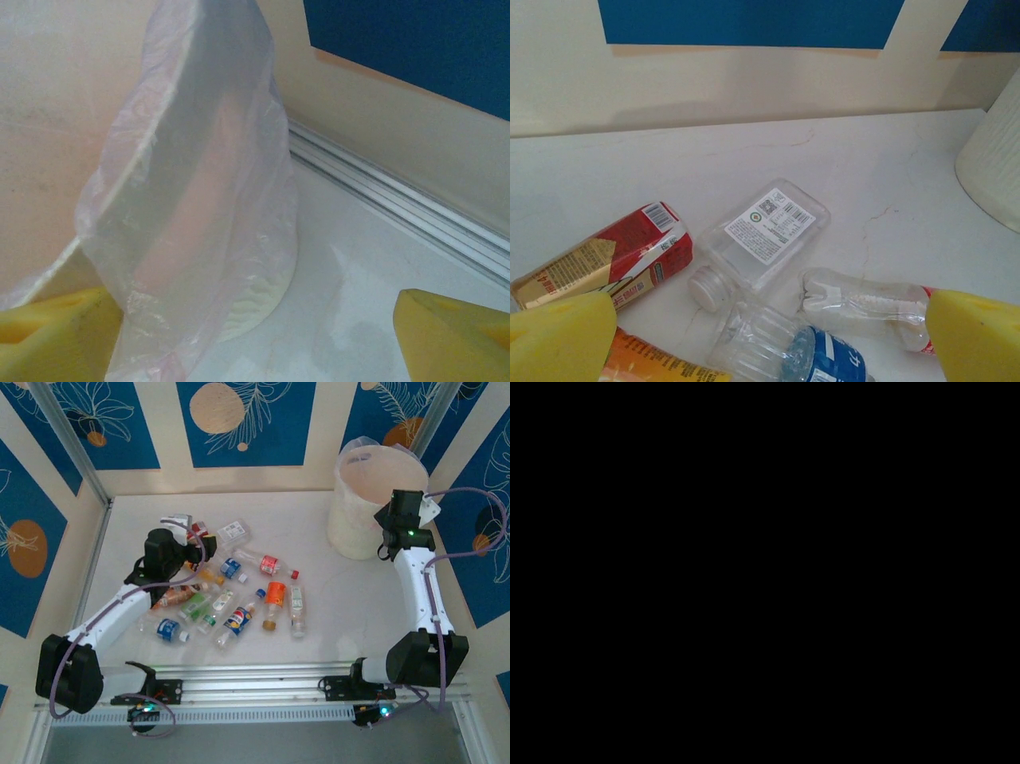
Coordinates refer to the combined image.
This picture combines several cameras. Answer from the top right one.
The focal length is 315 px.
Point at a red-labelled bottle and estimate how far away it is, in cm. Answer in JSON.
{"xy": [869, 308], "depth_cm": 28.7}
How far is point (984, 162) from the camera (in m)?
0.47
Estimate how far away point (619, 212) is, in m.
0.37
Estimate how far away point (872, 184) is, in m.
0.47
